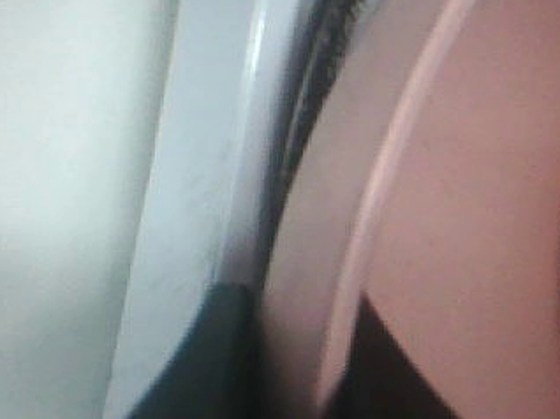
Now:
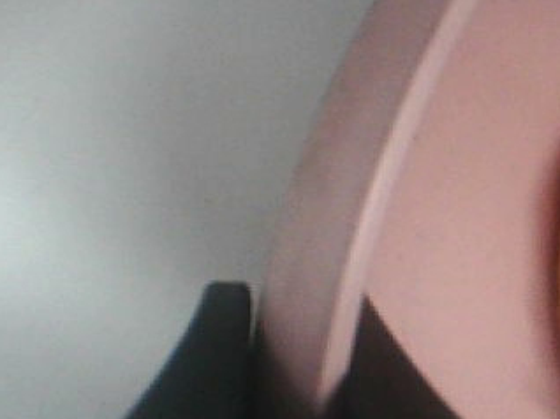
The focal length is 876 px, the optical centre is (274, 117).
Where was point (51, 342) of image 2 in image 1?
out of view
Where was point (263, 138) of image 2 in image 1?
out of view
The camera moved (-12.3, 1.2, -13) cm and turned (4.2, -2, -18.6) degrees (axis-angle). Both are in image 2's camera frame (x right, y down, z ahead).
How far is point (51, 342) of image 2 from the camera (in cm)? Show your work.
Match in image 1: out of view, so can't triangulate
Estimated depth ≈ 22.4 cm
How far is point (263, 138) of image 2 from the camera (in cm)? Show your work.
Match in image 1: out of view, so can't triangulate
Estimated depth ≈ 24.8 cm
